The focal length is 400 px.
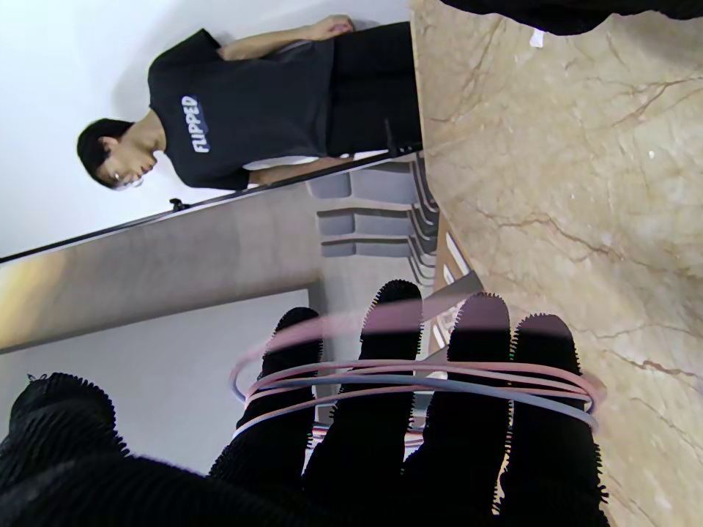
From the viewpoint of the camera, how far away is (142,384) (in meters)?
0.688

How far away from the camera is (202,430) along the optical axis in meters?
0.607

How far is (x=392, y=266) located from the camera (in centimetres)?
82.4

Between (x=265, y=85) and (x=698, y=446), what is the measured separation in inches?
40.90

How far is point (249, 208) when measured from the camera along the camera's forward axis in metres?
0.979

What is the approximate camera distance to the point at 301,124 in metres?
1.021

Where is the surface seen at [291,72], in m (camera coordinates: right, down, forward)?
(-0.149, -0.474, 1.007)

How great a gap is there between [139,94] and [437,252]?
1.240 metres

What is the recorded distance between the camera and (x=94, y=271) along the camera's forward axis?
0.945m

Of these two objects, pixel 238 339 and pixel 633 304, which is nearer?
pixel 633 304

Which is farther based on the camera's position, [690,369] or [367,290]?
[367,290]

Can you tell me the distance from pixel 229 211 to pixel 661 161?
888mm

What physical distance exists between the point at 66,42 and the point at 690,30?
5.406ft

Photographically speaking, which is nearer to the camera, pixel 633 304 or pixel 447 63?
pixel 633 304

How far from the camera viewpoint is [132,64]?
1351mm

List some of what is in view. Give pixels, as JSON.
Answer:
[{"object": "black shirt", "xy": [236, 110]}]

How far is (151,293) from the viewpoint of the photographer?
2.824 feet

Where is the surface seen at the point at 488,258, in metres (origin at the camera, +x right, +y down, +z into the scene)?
(0.205, -0.008, 0.604)
